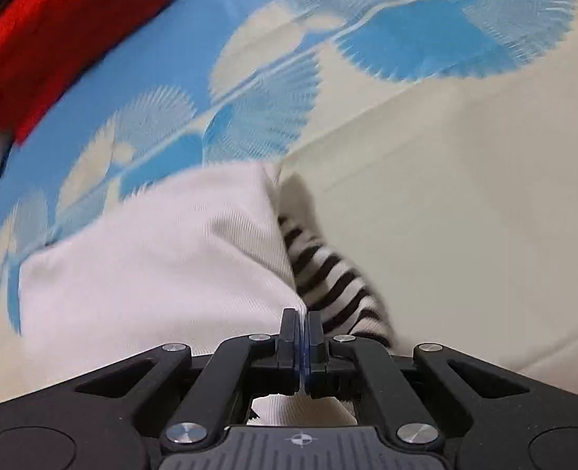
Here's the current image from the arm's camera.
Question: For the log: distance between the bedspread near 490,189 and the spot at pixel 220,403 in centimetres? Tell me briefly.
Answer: Roughly 22.0 centimetres in a straight line.

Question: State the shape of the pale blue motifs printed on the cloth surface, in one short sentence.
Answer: They are shaped like open fans.

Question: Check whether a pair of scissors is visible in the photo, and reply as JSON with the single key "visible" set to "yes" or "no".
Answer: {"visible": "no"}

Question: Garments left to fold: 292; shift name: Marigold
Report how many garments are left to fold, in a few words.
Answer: 292 garments

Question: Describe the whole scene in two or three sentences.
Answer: A black gripper reaches in from the bottom edge over a crumpled piece of white fabric, with some black-and-white striped fabric beside it. They lie on a cream cloth surface with a blue patterned band, and something red fills the top-left corner.

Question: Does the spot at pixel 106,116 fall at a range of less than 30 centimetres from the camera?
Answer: No.

